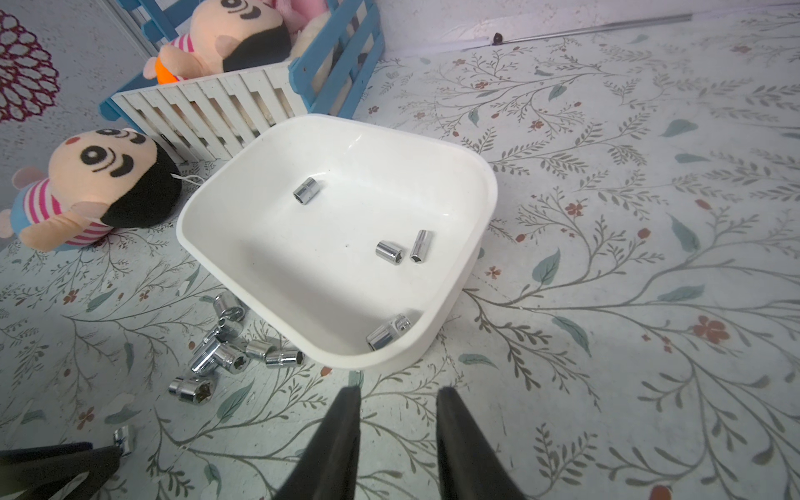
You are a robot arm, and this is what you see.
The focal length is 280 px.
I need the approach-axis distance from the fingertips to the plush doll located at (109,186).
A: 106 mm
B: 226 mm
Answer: B
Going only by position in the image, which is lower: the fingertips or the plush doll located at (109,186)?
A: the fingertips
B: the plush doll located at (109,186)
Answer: A
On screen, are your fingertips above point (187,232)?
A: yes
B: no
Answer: B
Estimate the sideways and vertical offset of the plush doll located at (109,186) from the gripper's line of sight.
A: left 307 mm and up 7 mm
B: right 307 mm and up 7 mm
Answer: A
